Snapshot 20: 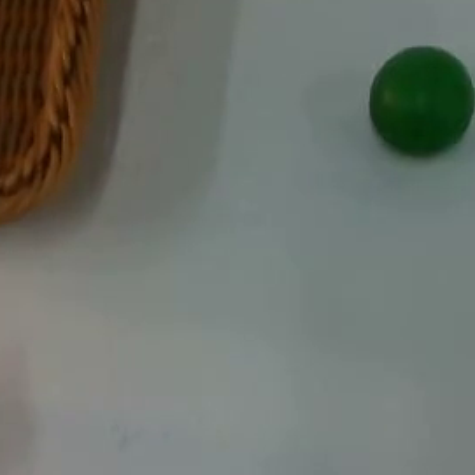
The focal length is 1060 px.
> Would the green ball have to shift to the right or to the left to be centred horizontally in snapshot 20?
Left.
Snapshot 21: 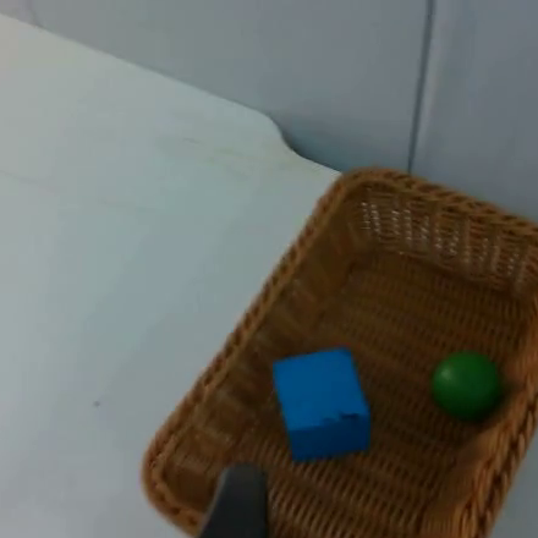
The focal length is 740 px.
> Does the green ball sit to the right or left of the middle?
Right.
